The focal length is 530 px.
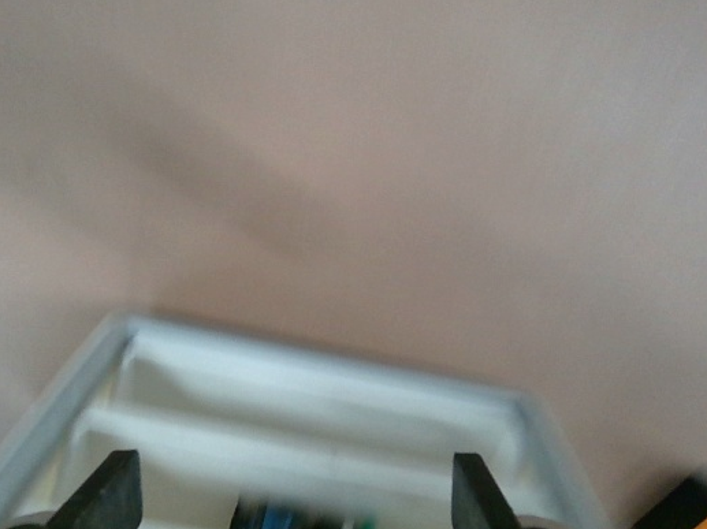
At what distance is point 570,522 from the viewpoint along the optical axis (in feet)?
0.89

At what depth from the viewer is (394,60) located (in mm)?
280

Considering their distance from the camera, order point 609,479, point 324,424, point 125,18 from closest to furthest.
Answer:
point 125,18 → point 324,424 → point 609,479

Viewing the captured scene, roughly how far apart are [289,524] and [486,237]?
0.643 feet

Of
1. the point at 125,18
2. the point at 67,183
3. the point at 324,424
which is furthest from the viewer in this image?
the point at 324,424

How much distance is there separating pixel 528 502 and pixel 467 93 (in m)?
0.23

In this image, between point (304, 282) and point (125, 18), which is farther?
point (304, 282)

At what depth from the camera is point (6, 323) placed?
1.156 ft

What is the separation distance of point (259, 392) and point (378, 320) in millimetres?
90

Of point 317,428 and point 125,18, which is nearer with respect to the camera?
point 125,18

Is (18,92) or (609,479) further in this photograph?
(609,479)

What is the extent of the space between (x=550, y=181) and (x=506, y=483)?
183 millimetres

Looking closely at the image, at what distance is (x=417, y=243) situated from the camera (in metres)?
0.32

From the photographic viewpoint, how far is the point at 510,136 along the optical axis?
0.29 metres

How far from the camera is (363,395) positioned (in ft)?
1.11

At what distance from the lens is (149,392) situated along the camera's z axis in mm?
324

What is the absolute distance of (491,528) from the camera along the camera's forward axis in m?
0.11

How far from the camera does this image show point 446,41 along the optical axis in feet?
0.91

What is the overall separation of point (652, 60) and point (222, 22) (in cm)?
22.1

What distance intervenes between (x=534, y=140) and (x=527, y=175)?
0.064 ft

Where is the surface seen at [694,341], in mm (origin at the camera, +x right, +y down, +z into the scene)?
(213, 48, 338)

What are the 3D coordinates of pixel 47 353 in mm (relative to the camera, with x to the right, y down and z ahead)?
(-216, 63, 361)

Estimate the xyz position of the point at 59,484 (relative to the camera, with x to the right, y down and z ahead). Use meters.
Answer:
(-0.139, 0.104, 0.240)
